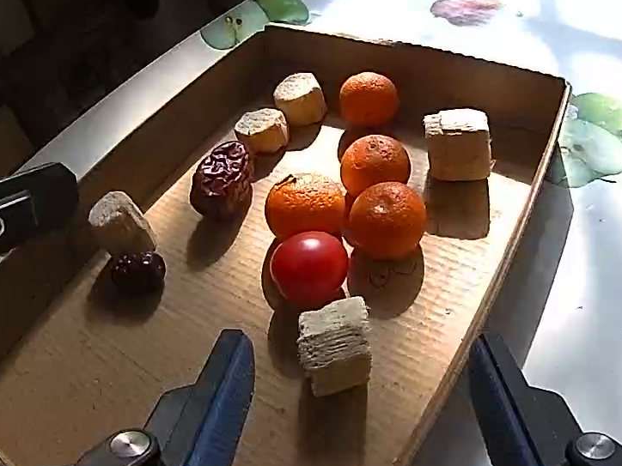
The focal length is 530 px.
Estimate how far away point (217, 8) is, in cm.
212.9
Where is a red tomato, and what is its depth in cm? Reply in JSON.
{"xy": [311, 262], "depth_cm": 20.5}
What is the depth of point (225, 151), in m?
0.264
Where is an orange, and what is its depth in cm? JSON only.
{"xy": [387, 219], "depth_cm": 21.6}
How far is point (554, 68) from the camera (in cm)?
32.0
